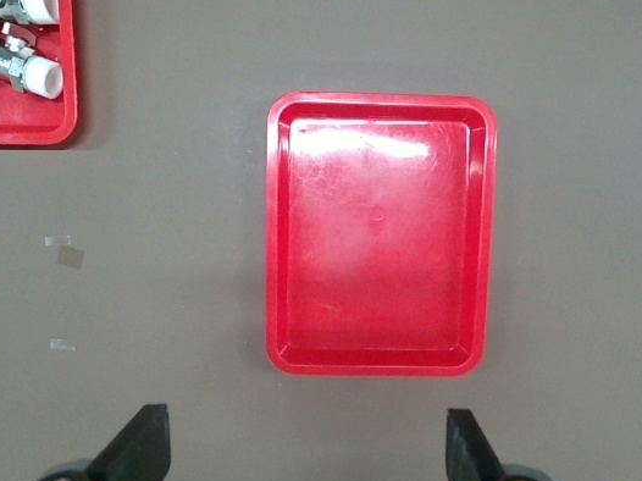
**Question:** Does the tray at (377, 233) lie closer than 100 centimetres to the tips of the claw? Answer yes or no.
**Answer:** yes

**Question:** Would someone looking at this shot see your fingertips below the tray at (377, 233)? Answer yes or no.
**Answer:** yes

